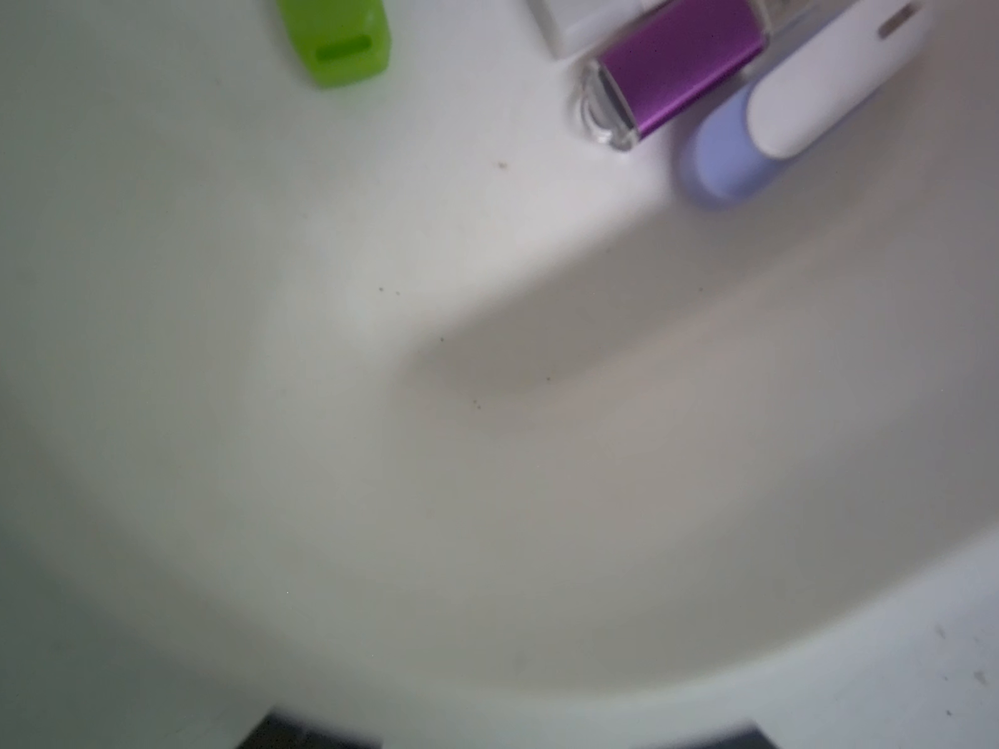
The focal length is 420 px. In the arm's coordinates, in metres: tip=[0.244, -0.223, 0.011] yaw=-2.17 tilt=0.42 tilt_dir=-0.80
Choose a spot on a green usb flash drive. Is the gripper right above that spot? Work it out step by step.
Green usb flash drive: pixel (338, 32)
Spot straight below the gripper: (511, 600)
Gap right in the image ≈ -0.031 m
Gap up in the image ≈ 0.107 m
Image right, in the arm's axes = (cos(yaw), sin(yaw)) = (cos(-2.17), sin(-2.17)) = (-0.564, -0.826)
Image up, in the arm's axes = (-sin(yaw), cos(yaw)) = (0.826, -0.564)
Move = gap right × image right + gap up × image up = -0.031 × (-0.564, -0.826) + 0.107 × (0.826, -0.564) = (0.106, -0.035) m
Target = tip + move = (0.244, -0.223) + (0.106, -0.035) = (0.350, -0.258) m
Distance to move = √(0.106² + (-0.035)²) = 0.112 m
Lined up (within 0.02 m)? 0.112 ≥ 0.02, so no
